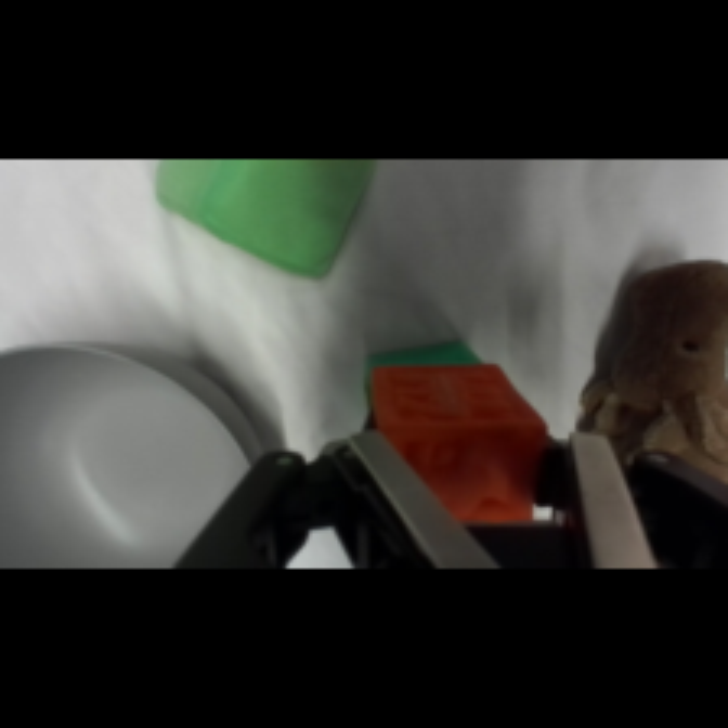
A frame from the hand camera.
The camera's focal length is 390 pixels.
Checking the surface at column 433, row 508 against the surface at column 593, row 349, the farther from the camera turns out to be the surface at column 593, row 349.
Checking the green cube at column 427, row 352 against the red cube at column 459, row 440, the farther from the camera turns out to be the green cube.
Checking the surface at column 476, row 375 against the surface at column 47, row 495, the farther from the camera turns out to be the surface at column 47, row 495.
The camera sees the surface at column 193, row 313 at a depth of 229 millimetres.
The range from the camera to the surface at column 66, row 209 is 218 millimetres.
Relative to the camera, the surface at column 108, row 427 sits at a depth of 246 millimetres.
